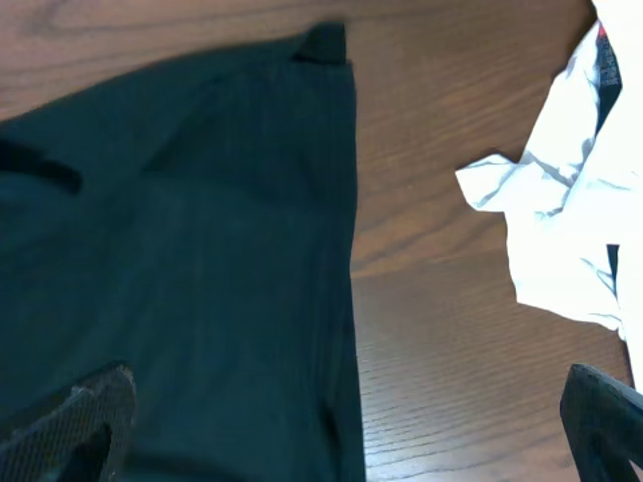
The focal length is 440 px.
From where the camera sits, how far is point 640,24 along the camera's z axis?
11.53 inches

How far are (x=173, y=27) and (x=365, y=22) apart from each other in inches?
5.90

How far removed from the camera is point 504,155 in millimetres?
326

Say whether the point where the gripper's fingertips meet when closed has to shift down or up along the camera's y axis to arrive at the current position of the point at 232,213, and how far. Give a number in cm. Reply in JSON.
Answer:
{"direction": "up", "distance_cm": 5.6}

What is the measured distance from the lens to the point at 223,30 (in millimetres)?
341

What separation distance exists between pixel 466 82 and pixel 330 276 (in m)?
0.18

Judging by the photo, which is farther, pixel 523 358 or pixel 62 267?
pixel 62 267

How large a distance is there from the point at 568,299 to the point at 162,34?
0.38 m

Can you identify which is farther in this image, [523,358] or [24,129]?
[24,129]

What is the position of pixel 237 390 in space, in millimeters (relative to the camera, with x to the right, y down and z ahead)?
(-66, 118, 349)

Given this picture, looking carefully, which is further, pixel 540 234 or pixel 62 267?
pixel 62 267

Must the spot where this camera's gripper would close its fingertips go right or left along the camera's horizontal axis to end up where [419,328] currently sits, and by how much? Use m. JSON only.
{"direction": "right", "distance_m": 0.072}

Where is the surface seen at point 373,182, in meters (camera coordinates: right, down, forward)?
(0.041, -0.045, 0.335)

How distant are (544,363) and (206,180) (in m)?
0.30

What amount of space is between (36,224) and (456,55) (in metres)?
0.36

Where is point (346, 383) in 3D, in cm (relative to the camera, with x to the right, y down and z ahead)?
(2.0, 11.2, 34.2)

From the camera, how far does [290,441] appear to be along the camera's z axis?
0.35m

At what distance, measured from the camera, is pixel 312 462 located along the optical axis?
34.6cm

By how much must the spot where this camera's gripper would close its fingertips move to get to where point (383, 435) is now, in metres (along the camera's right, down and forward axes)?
(0.044, 0.120, 0.246)

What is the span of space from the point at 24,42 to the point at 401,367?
39.4 centimetres

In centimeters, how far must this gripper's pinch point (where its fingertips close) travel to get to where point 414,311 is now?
25.1

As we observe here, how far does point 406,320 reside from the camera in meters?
0.34

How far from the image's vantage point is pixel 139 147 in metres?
0.35

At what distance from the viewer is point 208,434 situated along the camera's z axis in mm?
352

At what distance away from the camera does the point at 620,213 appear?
0.30 meters
